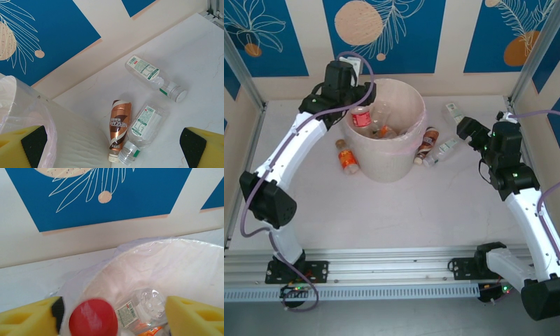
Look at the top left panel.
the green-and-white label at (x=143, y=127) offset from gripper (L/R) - right by 7cm
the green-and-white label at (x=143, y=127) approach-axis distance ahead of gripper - 17cm
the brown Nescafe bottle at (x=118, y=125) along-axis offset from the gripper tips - 21cm
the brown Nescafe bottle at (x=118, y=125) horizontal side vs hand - right
